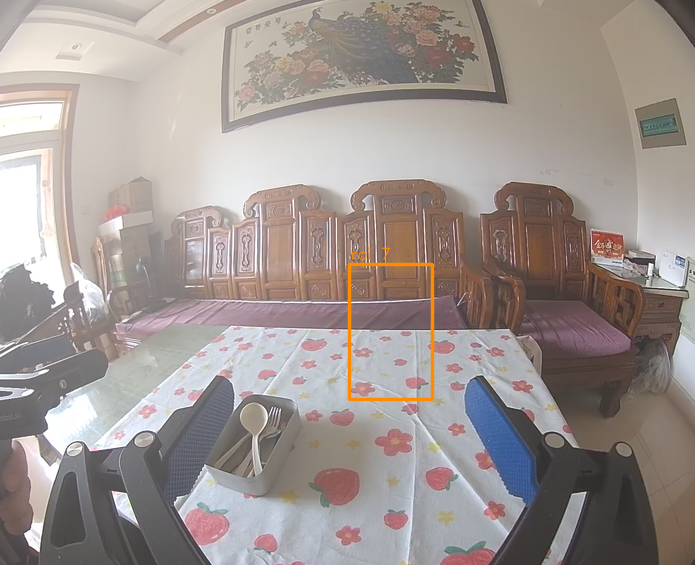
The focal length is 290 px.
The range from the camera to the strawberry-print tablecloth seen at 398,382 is 64.8 cm.
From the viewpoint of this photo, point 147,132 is 179.9 cm away.
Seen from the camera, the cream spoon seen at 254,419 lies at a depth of 48.2 cm.
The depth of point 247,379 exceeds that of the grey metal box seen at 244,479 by 36.2 cm.
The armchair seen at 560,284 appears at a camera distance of 129.4 cm.
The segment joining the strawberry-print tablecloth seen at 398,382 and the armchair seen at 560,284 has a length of 128.7 cm.
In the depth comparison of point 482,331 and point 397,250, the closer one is point 482,331.
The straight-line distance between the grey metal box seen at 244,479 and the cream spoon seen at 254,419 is 15.4 cm.
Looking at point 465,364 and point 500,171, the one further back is point 500,171.
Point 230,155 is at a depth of 170.3 cm.
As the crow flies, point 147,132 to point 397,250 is 235.5 cm.
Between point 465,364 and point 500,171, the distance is 123.6 cm.
